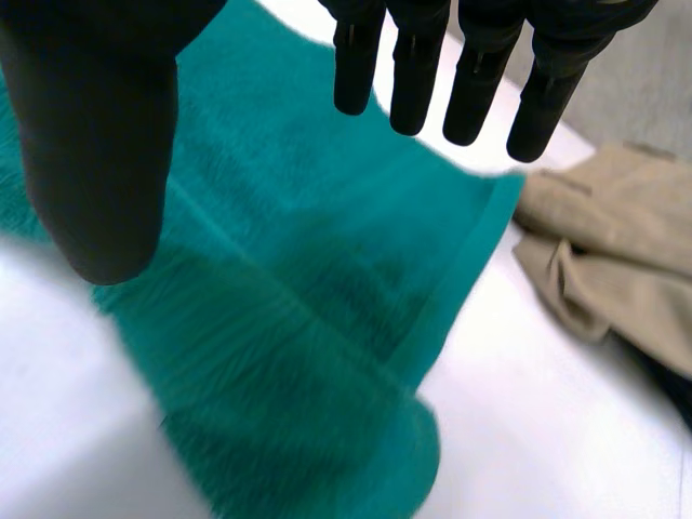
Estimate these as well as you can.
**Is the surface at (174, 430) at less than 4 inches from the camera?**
no

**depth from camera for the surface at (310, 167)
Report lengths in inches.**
9.9

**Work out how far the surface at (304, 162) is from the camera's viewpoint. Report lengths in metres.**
0.252

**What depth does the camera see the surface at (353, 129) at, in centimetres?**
28.9

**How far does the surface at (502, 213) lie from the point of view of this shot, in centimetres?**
29.2

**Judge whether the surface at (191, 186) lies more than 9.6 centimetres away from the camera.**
yes

